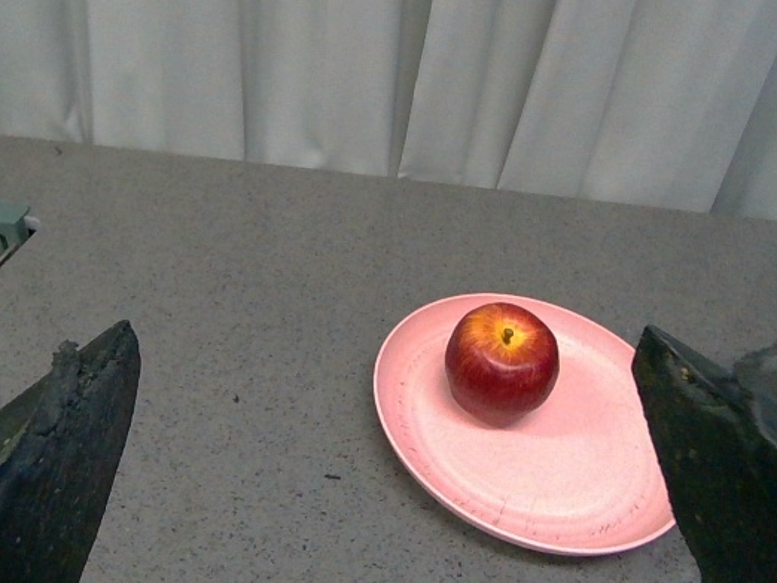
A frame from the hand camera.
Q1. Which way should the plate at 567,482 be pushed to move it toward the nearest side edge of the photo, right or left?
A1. Right

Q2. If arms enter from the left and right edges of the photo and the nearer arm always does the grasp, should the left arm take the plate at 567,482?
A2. No

